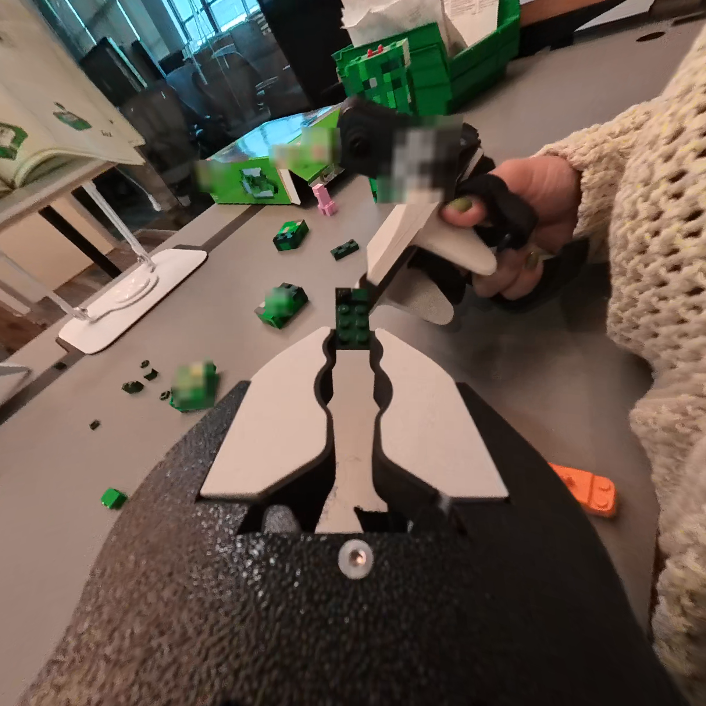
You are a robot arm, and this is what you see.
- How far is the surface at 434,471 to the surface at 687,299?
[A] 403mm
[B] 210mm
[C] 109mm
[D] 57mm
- C
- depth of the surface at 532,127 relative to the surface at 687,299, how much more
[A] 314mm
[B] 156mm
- A
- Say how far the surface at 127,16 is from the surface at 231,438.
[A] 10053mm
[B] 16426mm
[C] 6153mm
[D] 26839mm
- C
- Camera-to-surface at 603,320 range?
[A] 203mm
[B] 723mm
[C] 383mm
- A
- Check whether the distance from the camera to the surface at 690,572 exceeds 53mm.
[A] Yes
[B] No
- A
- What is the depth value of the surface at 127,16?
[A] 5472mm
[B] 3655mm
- B
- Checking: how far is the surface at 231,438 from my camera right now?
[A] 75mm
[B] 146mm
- A
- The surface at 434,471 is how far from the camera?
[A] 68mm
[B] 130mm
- A
